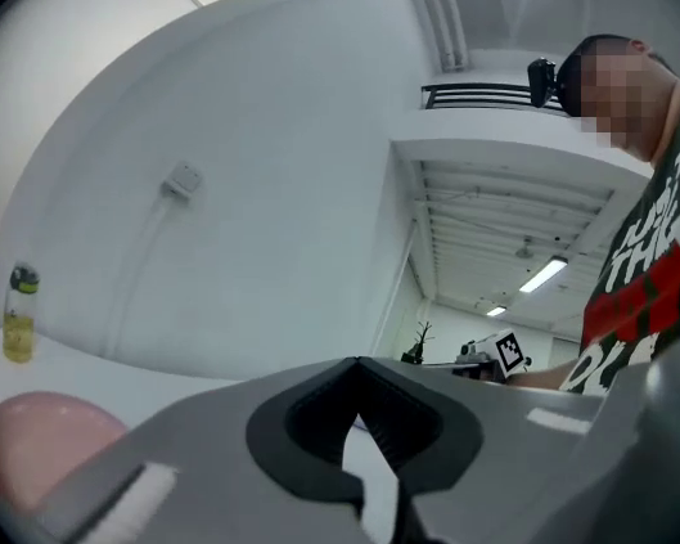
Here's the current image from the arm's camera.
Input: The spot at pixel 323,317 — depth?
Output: 1077mm
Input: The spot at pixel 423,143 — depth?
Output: 1150mm
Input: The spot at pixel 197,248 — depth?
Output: 496mm
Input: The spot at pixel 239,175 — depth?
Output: 539mm
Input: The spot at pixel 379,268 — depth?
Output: 1606mm
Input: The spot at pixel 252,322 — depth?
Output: 698mm
